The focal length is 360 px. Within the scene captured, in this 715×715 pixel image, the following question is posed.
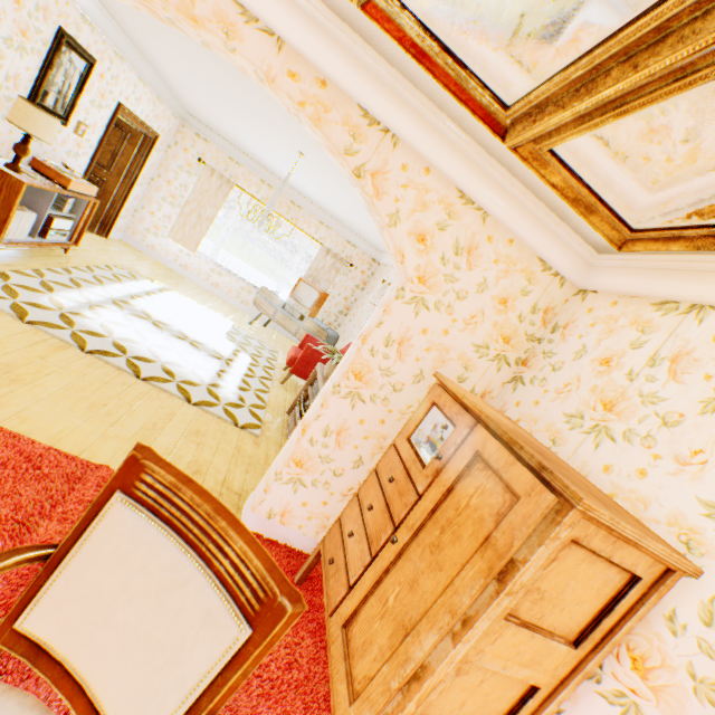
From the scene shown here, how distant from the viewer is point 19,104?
12.7ft

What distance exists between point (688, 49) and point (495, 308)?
1.69 m

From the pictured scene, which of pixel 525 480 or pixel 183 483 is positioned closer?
pixel 183 483

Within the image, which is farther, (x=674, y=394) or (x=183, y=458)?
(x=183, y=458)

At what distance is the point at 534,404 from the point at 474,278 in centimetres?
97

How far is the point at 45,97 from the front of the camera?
14.7ft

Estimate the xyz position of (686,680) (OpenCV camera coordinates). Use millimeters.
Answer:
(1139, 1119, 1237)

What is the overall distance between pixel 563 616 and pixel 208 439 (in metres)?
3.18

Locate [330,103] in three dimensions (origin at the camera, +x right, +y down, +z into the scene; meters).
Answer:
(-0.16, -1.51, 2.12)

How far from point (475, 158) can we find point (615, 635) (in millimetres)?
2494

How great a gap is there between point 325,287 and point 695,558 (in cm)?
851

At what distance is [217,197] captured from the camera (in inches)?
326

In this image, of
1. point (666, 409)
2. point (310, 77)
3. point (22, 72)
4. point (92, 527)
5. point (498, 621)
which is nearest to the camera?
point (92, 527)

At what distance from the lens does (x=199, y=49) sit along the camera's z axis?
374cm

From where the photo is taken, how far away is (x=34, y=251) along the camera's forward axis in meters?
5.00

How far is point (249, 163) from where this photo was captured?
823 cm

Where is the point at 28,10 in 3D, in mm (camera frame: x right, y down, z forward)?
(-3460, -3648, 3760)

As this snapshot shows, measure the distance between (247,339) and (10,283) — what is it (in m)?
3.73

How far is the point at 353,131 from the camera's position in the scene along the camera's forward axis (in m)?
2.18

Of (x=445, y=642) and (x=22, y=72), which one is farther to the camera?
(x=22, y=72)

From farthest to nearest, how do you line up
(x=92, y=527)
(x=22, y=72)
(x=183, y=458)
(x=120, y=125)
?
(x=120, y=125)
(x=22, y=72)
(x=183, y=458)
(x=92, y=527)

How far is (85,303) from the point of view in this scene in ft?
14.8

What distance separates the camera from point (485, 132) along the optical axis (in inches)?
81.4
